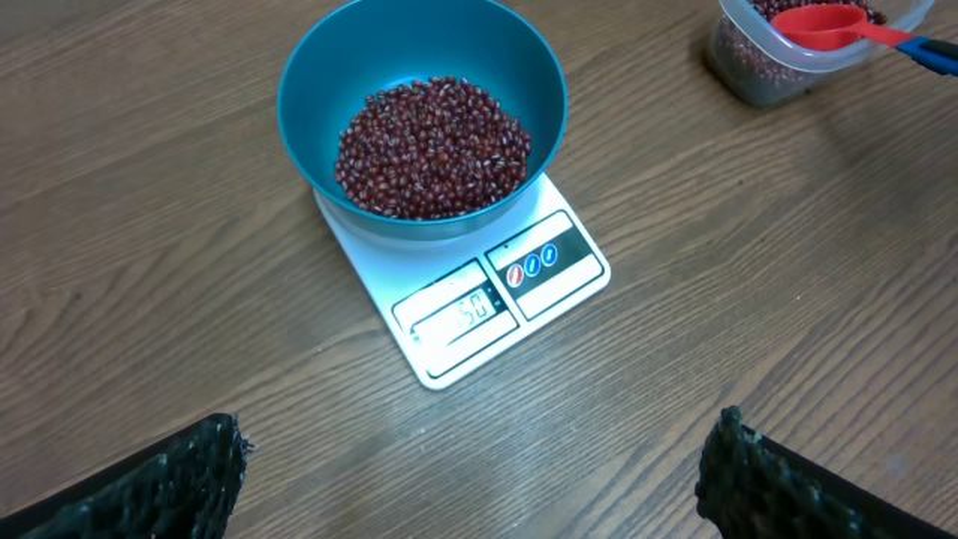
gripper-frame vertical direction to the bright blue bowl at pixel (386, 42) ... Up.
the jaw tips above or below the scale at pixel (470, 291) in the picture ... Below.
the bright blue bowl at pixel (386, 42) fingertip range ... 0.31 m.
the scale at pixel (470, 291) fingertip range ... 0.23 m.
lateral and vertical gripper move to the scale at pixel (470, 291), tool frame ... Left by 0.01 m and down by 0.08 m.
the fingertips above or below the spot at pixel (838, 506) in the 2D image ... Above.
